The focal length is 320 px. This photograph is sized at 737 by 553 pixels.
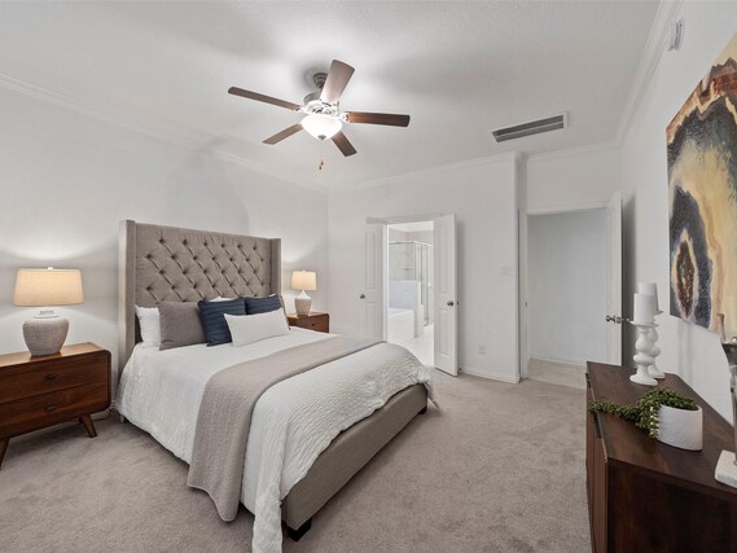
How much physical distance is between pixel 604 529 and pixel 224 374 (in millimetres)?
1820

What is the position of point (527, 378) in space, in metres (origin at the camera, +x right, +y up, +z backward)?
(1.88, -1.22, -3.95)

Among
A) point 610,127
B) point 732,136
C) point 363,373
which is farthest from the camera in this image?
point 610,127

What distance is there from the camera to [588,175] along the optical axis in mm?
3642

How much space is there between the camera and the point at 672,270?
1.66 metres

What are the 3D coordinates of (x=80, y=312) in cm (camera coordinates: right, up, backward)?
(-240, -30, -258)

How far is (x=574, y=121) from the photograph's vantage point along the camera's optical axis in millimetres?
3046

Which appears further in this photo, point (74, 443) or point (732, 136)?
point (74, 443)

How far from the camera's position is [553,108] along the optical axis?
2813mm

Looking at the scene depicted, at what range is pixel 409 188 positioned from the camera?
455 centimetres

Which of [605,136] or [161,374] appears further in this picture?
[605,136]

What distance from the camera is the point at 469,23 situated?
184 cm

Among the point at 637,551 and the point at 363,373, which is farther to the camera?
the point at 363,373

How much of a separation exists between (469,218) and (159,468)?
12.7 feet

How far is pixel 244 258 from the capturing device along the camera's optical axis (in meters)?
3.71

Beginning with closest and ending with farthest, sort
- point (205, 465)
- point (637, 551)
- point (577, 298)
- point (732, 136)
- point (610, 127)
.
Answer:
point (637, 551) → point (732, 136) → point (205, 465) → point (610, 127) → point (577, 298)

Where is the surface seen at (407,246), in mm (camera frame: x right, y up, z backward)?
(886, 702, -7679)

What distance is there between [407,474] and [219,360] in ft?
4.73

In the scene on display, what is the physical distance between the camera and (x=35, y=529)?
59.2 inches

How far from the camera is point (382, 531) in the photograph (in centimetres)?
159

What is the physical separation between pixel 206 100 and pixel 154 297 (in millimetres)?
1774

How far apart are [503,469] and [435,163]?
3325 millimetres

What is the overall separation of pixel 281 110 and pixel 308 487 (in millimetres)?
2734
